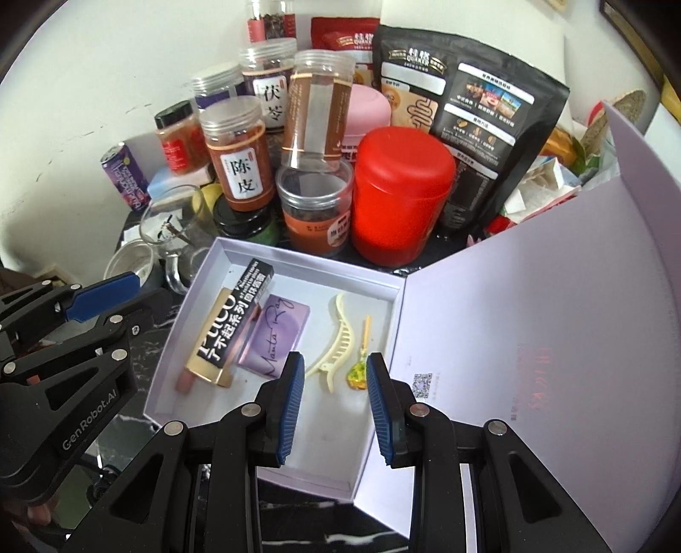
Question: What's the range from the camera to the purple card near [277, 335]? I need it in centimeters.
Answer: About 27.2 cm from the camera.

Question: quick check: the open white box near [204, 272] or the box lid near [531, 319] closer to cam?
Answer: The box lid is the nearer one.

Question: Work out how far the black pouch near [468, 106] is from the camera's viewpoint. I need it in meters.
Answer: 0.202 m from the camera.

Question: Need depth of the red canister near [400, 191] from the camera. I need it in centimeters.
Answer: Looks like 22.0 cm.

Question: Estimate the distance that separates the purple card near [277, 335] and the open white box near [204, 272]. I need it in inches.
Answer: 4.4 in

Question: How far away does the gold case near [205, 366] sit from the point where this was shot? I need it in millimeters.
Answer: 234 mm or so.

